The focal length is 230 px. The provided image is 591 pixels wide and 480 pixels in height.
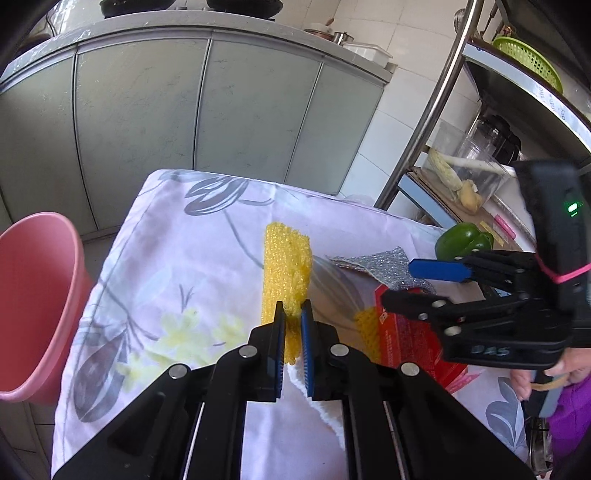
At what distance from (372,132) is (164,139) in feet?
2.89

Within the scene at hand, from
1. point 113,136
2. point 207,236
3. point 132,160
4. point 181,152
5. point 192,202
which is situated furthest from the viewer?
point 181,152

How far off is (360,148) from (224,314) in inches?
42.73

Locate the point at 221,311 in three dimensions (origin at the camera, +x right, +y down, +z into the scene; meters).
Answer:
(-0.057, 0.048, 0.169)

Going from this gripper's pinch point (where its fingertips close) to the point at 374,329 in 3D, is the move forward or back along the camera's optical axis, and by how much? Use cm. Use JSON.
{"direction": "forward", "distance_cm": 5.4}

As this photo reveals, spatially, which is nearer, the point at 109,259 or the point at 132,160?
the point at 109,259

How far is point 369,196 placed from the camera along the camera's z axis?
1.07m

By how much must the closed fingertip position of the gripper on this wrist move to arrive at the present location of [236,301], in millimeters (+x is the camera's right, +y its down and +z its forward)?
(-47, 7, 48)

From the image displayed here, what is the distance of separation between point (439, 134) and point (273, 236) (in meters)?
0.51

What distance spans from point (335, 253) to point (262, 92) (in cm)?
64.0

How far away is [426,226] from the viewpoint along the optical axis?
1.092ft

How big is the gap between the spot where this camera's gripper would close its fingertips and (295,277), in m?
0.02

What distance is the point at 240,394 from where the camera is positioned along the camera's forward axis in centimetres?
5.9

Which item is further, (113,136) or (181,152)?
(181,152)

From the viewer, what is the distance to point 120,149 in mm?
483

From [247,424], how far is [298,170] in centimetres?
95.7

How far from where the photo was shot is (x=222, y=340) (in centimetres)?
15.3

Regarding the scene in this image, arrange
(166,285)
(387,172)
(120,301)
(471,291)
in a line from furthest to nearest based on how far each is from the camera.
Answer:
1. (387,172)
2. (471,291)
3. (166,285)
4. (120,301)

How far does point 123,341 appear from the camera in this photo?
0.12 meters

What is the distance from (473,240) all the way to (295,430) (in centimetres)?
32.0

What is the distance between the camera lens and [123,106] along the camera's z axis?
1.300ft

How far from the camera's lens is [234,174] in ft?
2.63

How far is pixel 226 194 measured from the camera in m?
0.26

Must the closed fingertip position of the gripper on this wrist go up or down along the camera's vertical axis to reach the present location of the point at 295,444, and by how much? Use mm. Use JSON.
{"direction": "down", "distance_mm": 96}

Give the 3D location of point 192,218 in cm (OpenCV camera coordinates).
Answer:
(-10.8, -3.5, 22.5)

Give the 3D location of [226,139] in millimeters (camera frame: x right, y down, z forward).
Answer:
(-226, -373, 676)

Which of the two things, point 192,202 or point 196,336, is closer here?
point 196,336
